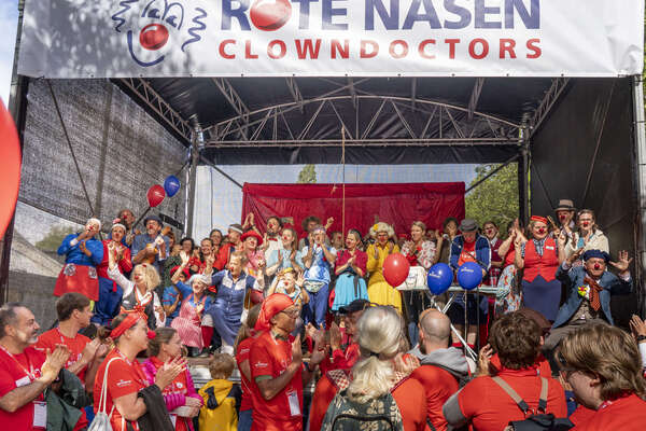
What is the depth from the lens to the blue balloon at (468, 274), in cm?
675.8
